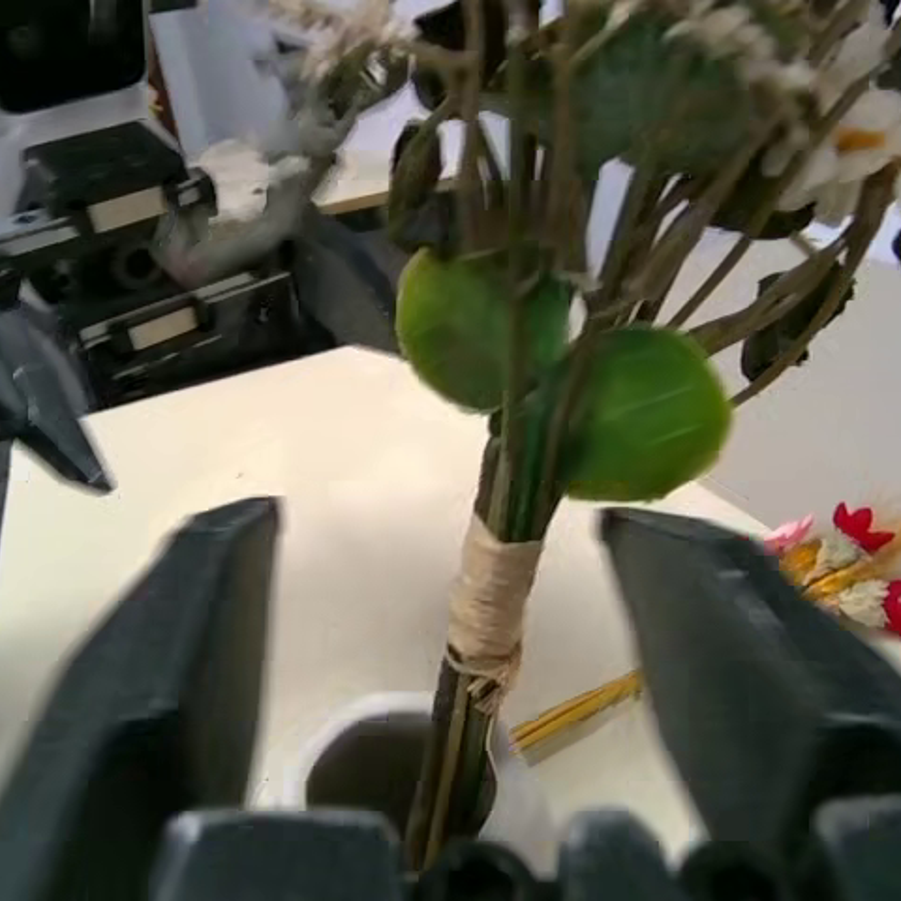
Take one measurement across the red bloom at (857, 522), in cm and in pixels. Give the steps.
Physical span ≈ 3.0 cm
Endpoints: (839, 504), (881, 547)
Apparent span = √((881 − 839)² + (547 − 504)²) = 60 px
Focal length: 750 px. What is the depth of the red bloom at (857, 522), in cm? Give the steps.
Depth = focal length × physical span / apparent span = 750 × 3.0 / 60 = 37.5 cm
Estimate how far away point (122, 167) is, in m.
0.18
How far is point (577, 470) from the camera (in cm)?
9.2
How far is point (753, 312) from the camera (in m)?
0.10
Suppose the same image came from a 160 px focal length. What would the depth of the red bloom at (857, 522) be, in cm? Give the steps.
Depth = focal length × physical span / apparent span = 160 × 3.0 / 60 = 8.0 cm
